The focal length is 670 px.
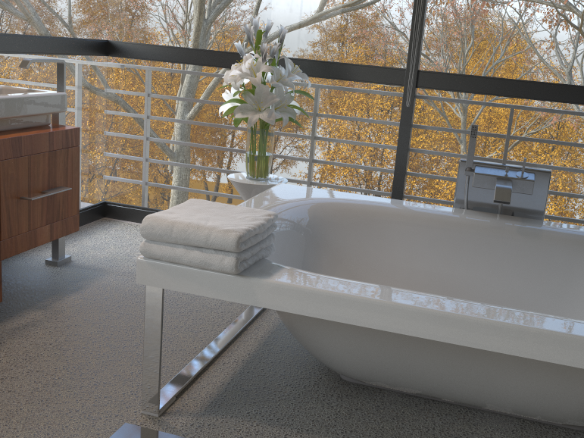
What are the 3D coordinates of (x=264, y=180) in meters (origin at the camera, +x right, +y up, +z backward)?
(-0.14, 0.19, -3.36)

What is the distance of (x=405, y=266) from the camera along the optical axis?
2862mm

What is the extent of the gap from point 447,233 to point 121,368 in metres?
1.41

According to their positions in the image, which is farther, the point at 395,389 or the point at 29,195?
the point at 29,195

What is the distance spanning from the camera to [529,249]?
2740 millimetres

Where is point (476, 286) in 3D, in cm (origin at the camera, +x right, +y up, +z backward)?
(77, -28, -277)

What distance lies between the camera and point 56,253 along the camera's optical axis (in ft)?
11.0

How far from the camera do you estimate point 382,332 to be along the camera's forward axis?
2.06 meters

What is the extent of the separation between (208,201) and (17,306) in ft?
3.81

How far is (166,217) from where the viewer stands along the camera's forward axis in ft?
6.40

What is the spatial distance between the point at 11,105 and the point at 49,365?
104 cm

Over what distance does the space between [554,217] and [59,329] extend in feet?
16.3

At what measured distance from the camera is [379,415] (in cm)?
220

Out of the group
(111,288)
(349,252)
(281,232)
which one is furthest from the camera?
(111,288)

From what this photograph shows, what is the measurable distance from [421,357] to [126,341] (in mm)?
1153

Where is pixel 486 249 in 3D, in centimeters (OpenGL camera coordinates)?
(82, -13, -279)

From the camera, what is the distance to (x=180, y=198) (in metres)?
16.5

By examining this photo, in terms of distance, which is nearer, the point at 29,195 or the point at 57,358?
the point at 57,358

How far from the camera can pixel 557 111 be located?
6.27 m

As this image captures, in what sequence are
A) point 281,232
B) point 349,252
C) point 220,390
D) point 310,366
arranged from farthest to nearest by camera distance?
point 349,252 → point 281,232 → point 310,366 → point 220,390

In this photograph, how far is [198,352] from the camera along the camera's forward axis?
254cm

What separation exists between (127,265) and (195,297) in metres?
0.53

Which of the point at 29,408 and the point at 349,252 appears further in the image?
the point at 349,252
